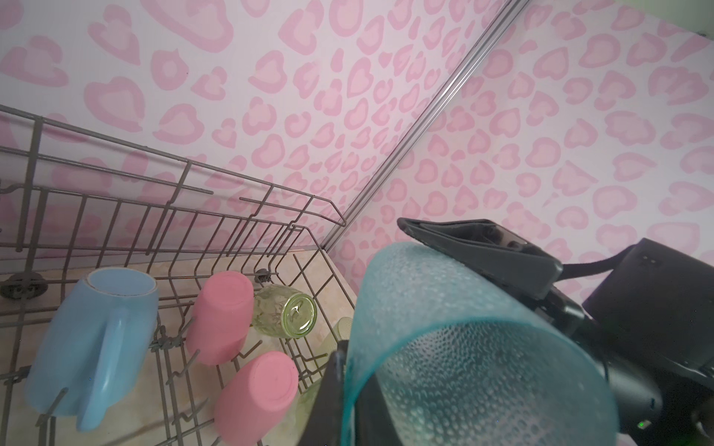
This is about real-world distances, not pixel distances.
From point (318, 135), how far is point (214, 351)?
0.42 meters

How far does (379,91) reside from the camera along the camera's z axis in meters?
0.58

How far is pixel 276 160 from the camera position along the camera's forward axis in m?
0.52

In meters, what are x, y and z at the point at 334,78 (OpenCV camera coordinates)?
(-0.025, -0.261, 0.481)

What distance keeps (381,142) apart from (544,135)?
0.41m

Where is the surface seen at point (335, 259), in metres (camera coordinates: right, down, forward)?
(-0.045, 0.127, 0.920)

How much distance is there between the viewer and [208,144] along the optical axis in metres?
0.41

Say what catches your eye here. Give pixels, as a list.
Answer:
- translucent teal tumbler (444, 309)

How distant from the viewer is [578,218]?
23.06 inches

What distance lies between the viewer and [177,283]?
0.42m

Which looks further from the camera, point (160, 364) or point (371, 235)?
point (371, 235)

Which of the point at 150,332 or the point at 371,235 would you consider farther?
the point at 371,235

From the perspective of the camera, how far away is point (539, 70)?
0.63 m

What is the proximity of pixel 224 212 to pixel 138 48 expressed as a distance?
0.965ft

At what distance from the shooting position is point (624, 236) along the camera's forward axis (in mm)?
547

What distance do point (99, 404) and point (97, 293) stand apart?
3.30 inches

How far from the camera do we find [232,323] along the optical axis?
0.994ft
